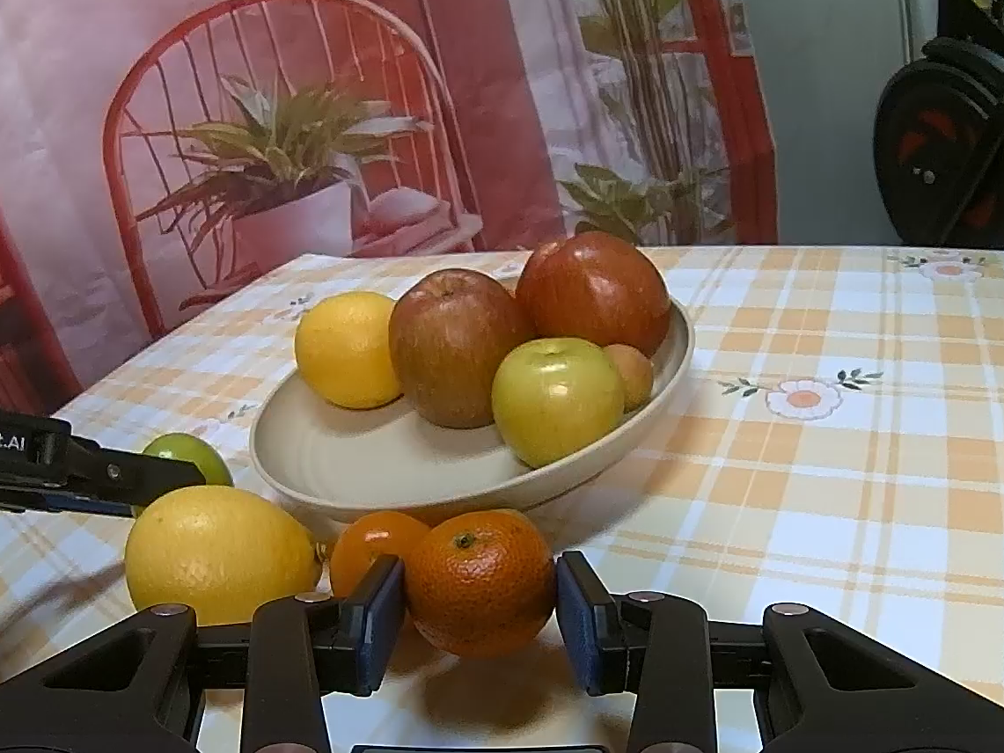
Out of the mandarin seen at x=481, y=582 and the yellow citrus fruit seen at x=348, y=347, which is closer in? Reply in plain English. In this photo, of the mandarin seen at x=481, y=582 and the yellow citrus fruit seen at x=348, y=347, the one closer to the camera is the mandarin.
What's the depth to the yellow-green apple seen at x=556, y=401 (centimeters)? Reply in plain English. The yellow-green apple seen at x=556, y=401 is at a depth of 21.4cm.
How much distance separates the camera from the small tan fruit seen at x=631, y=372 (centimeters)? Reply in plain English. From the viewpoint of this photo, the small tan fruit seen at x=631, y=372 is 23.9cm away.
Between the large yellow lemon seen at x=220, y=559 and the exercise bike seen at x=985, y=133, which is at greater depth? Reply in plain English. Between the exercise bike seen at x=985, y=133 and the large yellow lemon seen at x=220, y=559, the one that lies farther from the camera is the exercise bike.
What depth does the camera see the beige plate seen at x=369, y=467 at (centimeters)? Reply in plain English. Measured from the camera, the beige plate seen at x=369, y=467 is 27.5cm away.
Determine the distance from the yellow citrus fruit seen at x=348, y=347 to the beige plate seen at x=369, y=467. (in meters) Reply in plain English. The 3D distance between the yellow citrus fruit seen at x=348, y=347 and the beige plate seen at x=369, y=467 comes to 0.058m.
